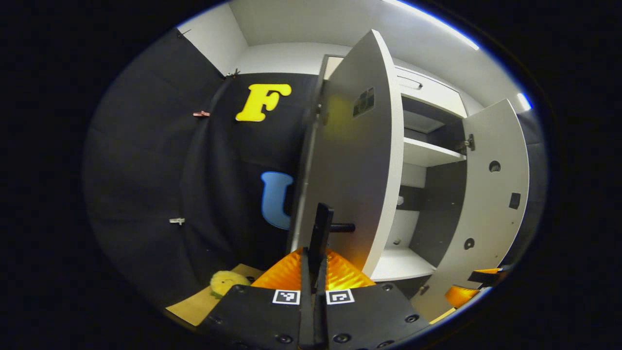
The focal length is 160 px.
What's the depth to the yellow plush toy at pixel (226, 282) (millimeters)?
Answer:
434 millimeters
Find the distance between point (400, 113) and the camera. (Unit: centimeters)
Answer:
10.6 centimeters
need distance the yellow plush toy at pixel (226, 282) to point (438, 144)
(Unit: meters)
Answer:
1.100 meters
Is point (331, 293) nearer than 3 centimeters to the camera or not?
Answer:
No
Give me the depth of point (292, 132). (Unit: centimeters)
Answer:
74.1 centimeters
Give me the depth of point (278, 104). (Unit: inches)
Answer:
29.6 inches
